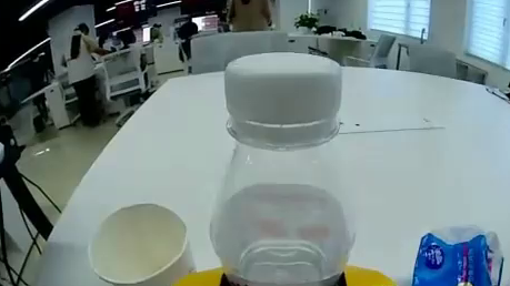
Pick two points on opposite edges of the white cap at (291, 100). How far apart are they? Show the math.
Physical size ≈ 3.0 cm
Edges: (226, 100), (340, 100)
Size in the image = 340 - 226 = 114 px
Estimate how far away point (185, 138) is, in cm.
39.1
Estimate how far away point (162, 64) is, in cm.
411.0
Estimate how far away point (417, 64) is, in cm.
133.2
